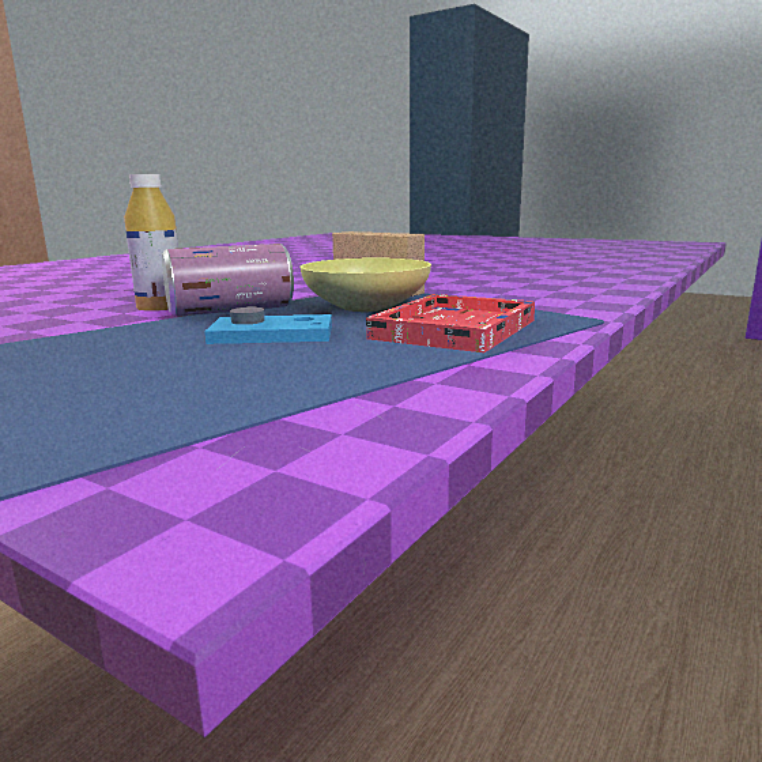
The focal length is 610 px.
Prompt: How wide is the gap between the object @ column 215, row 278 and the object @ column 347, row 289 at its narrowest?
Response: 8 millimetres

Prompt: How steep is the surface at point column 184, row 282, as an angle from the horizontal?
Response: 83°

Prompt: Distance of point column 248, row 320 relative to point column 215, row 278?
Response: 103 millimetres

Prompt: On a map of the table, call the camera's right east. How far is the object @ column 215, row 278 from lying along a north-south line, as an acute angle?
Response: 67°

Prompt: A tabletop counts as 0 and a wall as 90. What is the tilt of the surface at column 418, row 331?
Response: 90°

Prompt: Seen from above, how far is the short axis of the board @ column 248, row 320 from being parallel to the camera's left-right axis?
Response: 88°

